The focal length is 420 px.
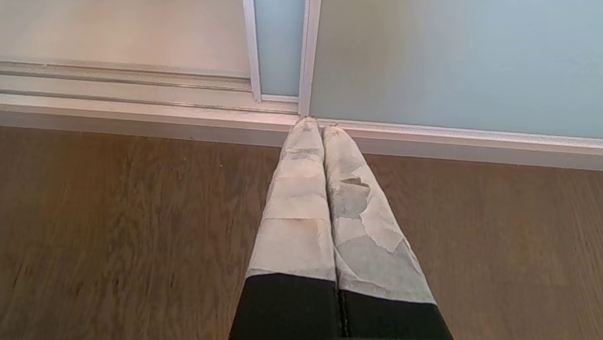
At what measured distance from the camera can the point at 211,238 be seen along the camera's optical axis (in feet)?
2.403

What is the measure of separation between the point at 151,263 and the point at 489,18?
24.54 inches

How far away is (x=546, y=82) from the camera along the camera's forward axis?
24.12 inches

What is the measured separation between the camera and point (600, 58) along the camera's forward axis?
0.563 meters

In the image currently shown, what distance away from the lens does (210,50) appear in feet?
2.630

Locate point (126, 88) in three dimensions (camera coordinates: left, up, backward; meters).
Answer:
(0.326, 0.151, -0.758)

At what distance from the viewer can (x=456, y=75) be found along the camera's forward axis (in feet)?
1.996

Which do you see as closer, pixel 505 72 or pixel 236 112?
pixel 505 72

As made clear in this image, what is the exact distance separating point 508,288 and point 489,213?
0.132 meters

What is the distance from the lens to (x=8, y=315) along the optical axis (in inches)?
25.92

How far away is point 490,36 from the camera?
0.534m

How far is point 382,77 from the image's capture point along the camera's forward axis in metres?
0.619

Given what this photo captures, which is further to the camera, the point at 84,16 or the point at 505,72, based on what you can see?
the point at 84,16

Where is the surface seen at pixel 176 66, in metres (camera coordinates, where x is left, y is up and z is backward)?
(0.239, 0.199, -0.783)

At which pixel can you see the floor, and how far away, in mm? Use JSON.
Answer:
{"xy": [88, 236], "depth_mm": 718}

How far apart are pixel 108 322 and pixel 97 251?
122mm

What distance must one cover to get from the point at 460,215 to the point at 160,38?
0.665 m

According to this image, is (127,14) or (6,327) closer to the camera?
(6,327)
